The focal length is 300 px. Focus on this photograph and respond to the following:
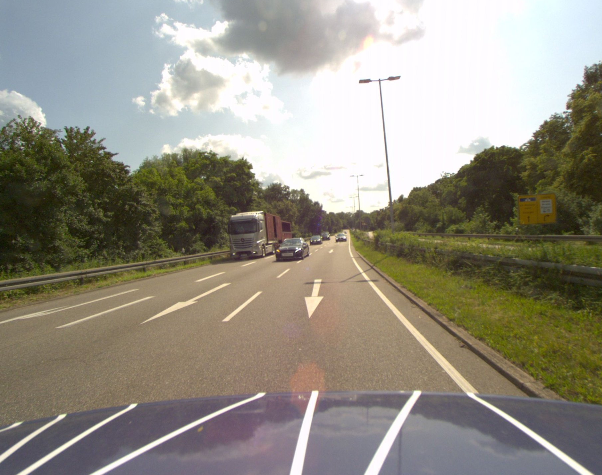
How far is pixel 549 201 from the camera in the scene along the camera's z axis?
21.7 metres

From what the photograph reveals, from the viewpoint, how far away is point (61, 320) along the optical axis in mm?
7605

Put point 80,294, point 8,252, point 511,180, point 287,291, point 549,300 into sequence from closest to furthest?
1. point 549,300
2. point 287,291
3. point 80,294
4. point 8,252
5. point 511,180

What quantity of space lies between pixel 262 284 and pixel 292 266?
20.3 feet

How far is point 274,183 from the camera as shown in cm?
7582

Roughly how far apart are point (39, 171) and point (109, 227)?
6516 millimetres

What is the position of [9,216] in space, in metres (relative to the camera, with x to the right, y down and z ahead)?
(-11.61, -0.82, 12.71)

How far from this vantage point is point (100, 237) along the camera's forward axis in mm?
17782

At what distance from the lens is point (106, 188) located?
1977cm

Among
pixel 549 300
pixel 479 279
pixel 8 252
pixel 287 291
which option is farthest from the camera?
pixel 8 252

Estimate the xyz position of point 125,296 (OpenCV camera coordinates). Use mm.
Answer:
(-5863, 2000, 10479)

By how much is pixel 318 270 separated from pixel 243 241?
11455mm

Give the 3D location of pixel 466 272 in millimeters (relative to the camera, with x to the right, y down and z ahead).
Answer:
(4521, 946, 7981)

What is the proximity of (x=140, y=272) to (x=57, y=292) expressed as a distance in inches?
196

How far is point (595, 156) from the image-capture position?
921 inches

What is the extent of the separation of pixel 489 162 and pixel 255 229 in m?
53.2

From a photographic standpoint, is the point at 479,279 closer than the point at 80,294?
Yes

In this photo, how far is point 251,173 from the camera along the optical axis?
44012 millimetres

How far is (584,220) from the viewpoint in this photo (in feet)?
66.7

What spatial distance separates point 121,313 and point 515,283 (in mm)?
8890

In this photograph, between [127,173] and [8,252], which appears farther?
[127,173]

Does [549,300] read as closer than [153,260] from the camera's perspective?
Yes

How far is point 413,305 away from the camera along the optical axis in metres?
6.42
